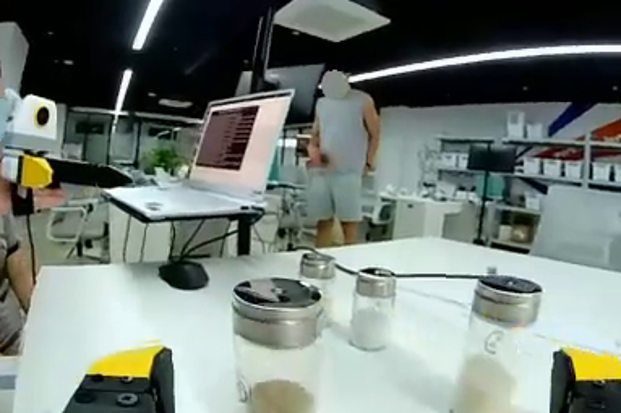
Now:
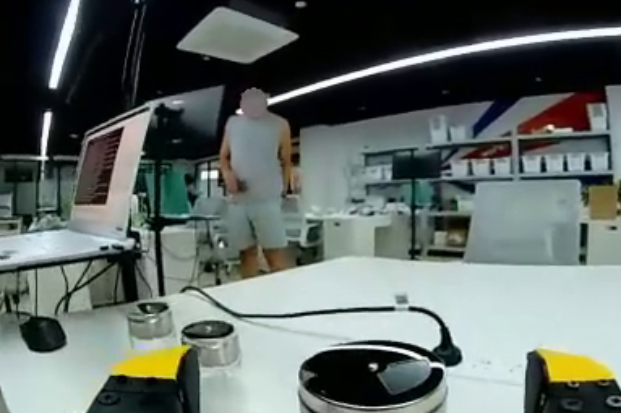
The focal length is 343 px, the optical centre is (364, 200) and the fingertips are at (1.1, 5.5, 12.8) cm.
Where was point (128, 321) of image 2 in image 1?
[301, 265]
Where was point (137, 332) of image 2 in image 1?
[307, 273]
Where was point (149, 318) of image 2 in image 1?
[320, 264]
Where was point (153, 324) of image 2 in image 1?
[321, 269]
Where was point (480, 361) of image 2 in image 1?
[537, 335]
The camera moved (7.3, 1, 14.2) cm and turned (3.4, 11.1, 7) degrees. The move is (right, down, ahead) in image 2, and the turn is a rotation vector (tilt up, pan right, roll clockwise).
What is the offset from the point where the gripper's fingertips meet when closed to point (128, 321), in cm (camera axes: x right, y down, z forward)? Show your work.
In image 1: (301, 265)
Lens distortion: too large to triangulate
Depth by eye ~ 24.2 cm
Right of the camera ~ -21.3 cm
Down from the camera ~ 11.0 cm
From the fingertips = (right, down, depth) - fingertips = (-21.3, 11.0, 24.2) - (1.1, 5.5, 12.8) = (-22.4, 5.5, 11.4) cm
Would the fingertips close on that exact spot? no
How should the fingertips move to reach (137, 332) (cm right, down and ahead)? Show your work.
In image 1: (307, 273)
Lens distortion: too large to triangulate
Depth by eye ~ 23.7 cm
Right of the camera ~ -20.1 cm
Down from the camera ~ 11.7 cm
From the fingertips = (right, down, depth) - fingertips = (-20.1, 11.7, 23.7) - (1.1, 5.5, 12.8) = (-21.2, 6.2, 10.9) cm
Would the fingertips close on that exact spot? no
